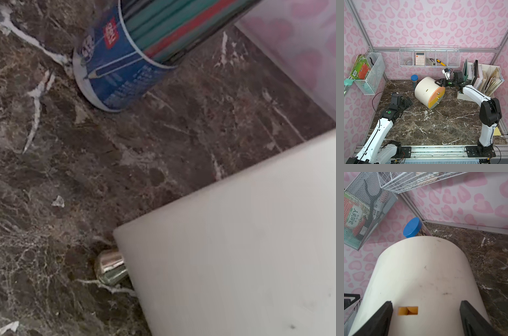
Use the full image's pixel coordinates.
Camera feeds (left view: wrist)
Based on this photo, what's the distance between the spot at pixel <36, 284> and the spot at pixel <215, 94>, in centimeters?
Around 27.4 centimetres.
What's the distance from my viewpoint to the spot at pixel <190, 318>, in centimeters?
Around 22.6 centimetres.
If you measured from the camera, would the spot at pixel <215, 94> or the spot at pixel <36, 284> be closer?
The spot at pixel <36, 284>.
